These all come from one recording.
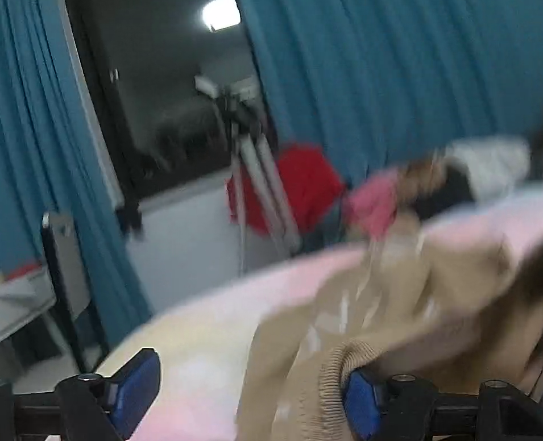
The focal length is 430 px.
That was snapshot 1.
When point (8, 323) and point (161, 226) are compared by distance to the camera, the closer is point (8, 323).
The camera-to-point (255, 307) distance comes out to 0.60 m.
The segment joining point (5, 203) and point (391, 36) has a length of 1.84 m.
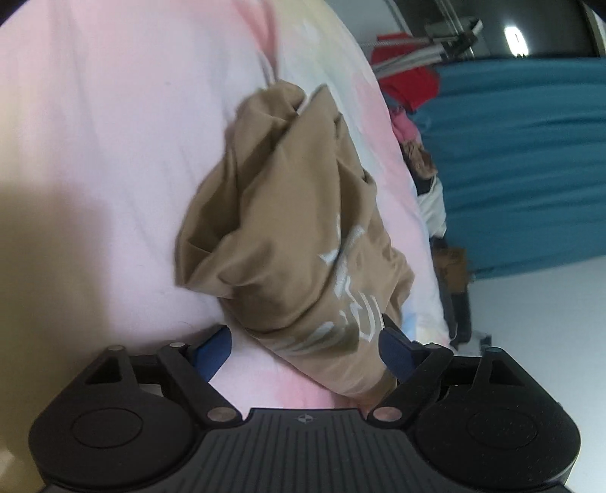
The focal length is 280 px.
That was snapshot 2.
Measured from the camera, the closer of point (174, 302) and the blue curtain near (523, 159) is point (174, 302).
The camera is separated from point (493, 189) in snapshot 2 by 1.49 m.
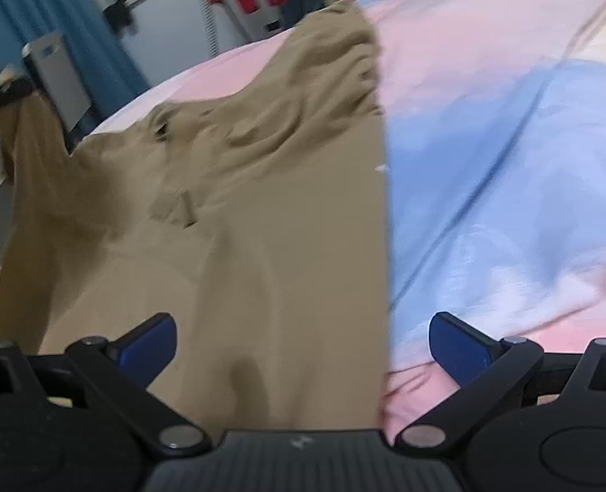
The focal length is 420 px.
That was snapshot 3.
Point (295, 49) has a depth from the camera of 0.34 m.
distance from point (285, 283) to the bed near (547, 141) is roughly 0.19 m
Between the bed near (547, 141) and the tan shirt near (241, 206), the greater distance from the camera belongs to the tan shirt.
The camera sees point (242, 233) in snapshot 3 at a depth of 0.28 m.
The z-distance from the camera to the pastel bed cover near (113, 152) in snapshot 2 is 0.09 m.
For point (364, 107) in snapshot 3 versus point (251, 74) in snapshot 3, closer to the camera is point (364, 107) in snapshot 3.
